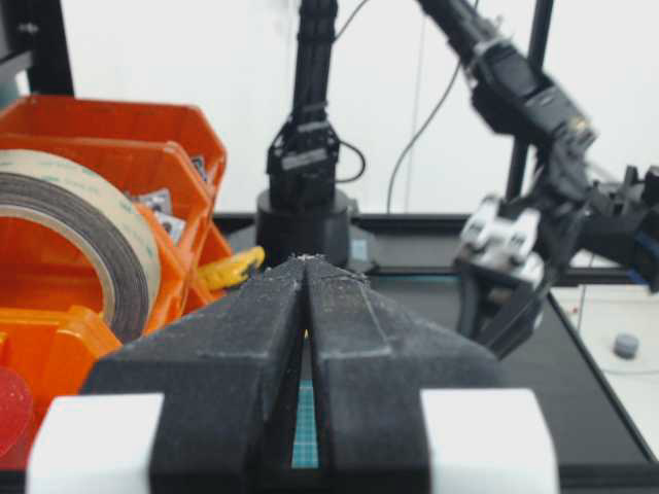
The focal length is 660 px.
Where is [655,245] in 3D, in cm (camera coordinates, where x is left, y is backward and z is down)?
(-24.3, -47.0, 0.2)

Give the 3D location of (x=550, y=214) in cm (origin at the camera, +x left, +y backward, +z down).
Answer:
(-16.5, -46.5, -2.0)

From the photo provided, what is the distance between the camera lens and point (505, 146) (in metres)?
1.705

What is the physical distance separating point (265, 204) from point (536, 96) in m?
0.329

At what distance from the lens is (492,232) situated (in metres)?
0.448

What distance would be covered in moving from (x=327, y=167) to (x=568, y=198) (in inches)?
11.84

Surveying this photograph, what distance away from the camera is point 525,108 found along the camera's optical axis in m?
0.521

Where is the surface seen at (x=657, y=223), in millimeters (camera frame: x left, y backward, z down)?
(-245, -471, -14)

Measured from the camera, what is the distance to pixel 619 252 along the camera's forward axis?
1.619 feet

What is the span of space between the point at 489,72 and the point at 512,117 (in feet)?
0.142

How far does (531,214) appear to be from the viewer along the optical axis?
1.509 ft

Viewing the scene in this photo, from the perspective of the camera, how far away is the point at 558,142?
496 millimetres

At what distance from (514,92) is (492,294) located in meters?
0.183

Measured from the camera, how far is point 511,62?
1.781 ft

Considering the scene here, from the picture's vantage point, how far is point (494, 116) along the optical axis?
1.807 ft

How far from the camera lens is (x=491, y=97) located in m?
0.543

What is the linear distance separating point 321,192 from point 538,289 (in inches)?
12.94

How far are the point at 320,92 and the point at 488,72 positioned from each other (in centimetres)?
19.9
